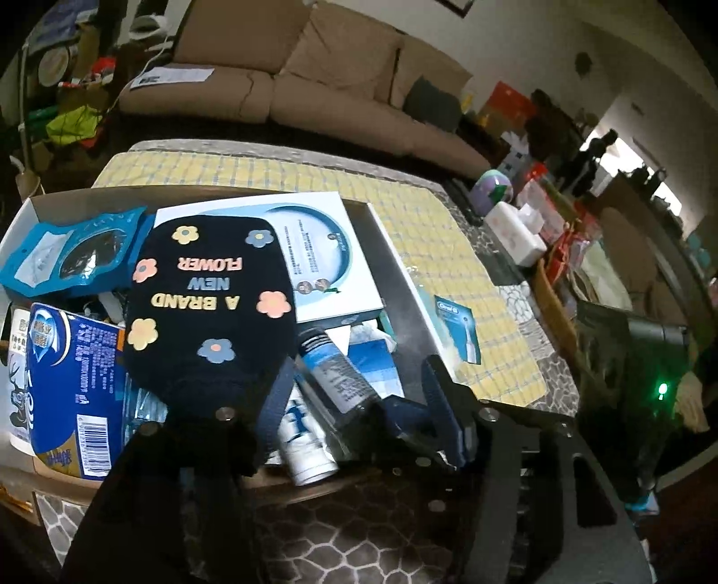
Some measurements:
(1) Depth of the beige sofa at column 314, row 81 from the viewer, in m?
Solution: 1.082 m.
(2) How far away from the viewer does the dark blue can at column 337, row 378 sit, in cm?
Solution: 15.3 cm.
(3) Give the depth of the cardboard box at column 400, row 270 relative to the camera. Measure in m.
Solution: 0.249 m.
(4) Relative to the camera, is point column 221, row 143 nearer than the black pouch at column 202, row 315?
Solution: No.
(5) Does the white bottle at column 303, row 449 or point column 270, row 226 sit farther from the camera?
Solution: Point column 270, row 226.
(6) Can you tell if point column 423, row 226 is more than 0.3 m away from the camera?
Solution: Yes.
